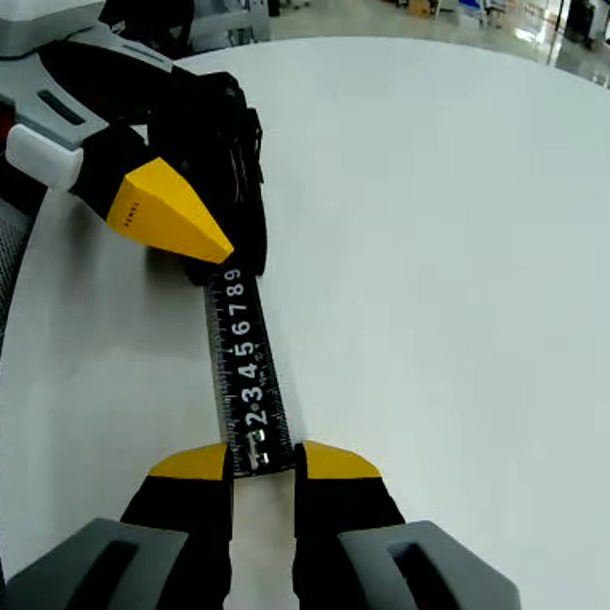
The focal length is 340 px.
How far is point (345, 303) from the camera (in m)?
0.16
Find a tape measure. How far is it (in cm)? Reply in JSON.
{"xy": [252, 412], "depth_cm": 11.3}
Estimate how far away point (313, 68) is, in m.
0.32
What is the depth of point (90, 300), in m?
0.18
